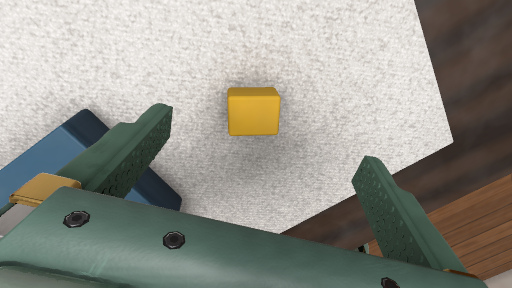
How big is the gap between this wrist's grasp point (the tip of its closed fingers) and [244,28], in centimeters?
11.5

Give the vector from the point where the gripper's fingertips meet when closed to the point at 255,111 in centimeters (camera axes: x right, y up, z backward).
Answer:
(-0.7, 2.8, -6.5)

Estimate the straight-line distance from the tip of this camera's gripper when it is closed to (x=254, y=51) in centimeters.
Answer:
10.7

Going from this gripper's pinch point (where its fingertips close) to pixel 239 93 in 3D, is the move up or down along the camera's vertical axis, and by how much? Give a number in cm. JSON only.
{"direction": "up", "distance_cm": 4.3}

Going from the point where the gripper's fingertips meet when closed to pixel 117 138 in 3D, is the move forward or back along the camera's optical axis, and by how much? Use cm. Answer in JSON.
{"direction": "back", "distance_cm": 4.8}

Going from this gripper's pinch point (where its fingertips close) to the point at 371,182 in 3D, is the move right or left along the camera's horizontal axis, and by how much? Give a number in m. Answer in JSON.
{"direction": "right", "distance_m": 0.053}

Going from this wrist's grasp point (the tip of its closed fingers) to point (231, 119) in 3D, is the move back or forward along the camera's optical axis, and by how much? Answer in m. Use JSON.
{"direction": "forward", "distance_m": 0.066}

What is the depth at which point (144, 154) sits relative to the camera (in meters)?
0.117

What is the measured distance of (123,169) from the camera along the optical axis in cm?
9.6

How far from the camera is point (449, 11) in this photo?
230 mm

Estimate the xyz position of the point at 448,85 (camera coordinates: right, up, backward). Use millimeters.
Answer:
(193, 59, -264)

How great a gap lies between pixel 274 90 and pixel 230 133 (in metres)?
0.053

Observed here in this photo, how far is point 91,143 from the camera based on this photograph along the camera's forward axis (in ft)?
0.693

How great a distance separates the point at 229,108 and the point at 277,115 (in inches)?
1.60

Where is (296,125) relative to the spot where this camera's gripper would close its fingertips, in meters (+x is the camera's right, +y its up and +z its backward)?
(0.034, 0.019, -0.108)

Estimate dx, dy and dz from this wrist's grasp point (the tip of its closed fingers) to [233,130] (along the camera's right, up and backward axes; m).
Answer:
(-0.026, 0.012, -0.071)

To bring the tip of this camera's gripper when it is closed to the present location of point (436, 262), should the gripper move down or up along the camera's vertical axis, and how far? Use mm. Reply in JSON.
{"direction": "down", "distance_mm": 40}

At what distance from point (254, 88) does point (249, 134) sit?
4.1cm

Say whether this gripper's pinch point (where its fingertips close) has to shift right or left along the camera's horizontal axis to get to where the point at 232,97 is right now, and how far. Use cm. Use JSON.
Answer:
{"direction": "left", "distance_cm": 2.5}

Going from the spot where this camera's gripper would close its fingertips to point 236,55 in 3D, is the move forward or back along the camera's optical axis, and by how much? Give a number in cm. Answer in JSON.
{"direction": "forward", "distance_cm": 7.2}
